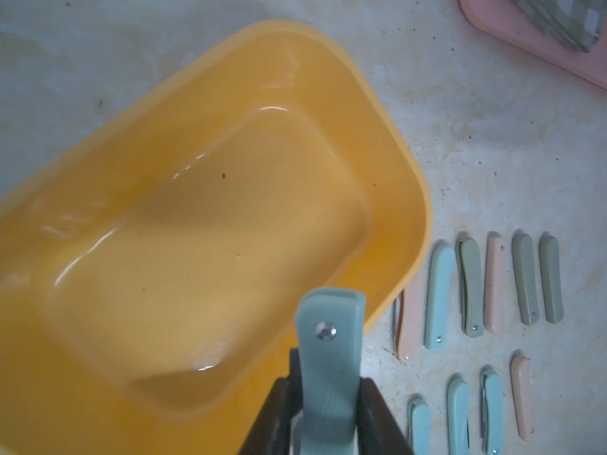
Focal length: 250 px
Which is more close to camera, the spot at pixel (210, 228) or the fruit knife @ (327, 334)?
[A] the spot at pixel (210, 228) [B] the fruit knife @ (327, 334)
B
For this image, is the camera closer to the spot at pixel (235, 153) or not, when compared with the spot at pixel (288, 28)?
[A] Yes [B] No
B
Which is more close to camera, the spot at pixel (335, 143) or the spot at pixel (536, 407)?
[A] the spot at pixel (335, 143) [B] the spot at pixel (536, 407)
A
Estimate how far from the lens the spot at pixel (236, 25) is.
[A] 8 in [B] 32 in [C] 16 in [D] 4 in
A
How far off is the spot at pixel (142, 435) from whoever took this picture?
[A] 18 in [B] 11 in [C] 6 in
C
